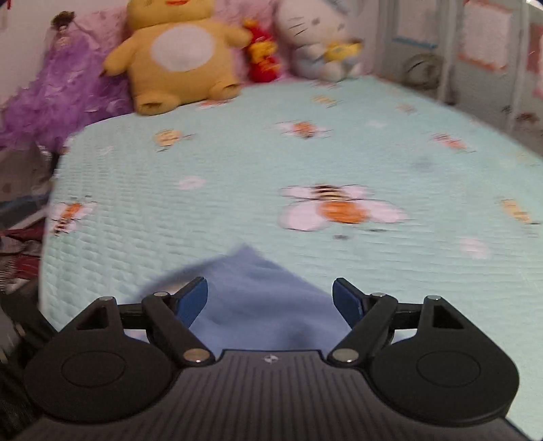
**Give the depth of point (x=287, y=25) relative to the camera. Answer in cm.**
101.0 centimeters

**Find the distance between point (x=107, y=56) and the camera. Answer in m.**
0.688 meters

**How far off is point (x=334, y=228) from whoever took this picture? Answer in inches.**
13.7 inches

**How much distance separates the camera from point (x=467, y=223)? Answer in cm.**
35.1 centimeters

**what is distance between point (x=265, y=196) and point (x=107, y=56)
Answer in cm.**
94.8 centimeters

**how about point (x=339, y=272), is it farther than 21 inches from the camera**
nope

